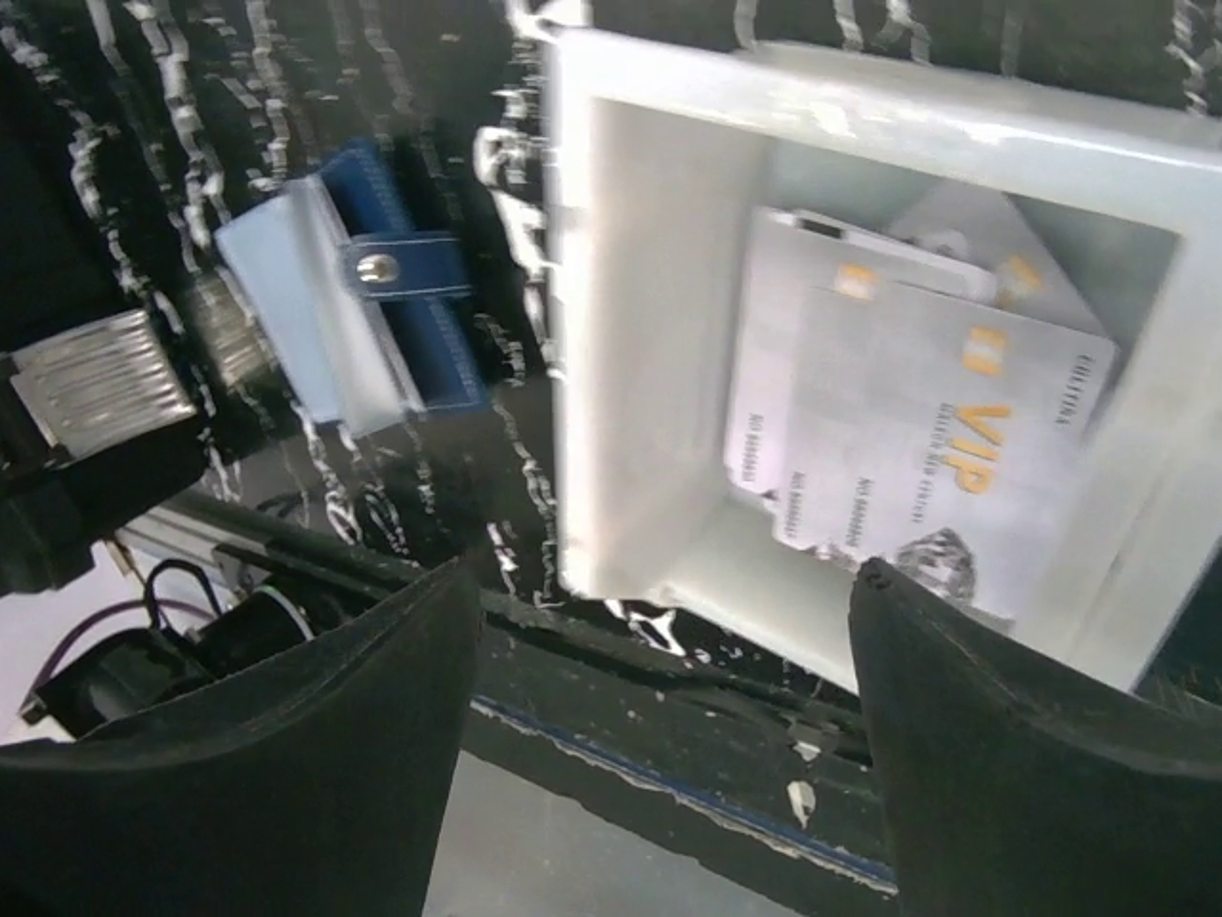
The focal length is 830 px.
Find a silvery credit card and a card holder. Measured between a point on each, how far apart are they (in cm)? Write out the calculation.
Silvery credit card: at (810, 253), depth ≈ 20.9 cm
Card holder: at (354, 281), depth ≈ 28.2 cm
Offset across the image ≈ 14.4 cm
Depth offset = 28.2 - 20.9 = 7.3 cm
Total distance = sqrt(offset across the image^2 + depth offset^2) = sqrt(14.4^2 + 7.3^2) = 16.1 cm
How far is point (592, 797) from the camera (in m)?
0.462
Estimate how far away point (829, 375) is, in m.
0.222
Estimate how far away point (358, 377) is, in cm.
35.0
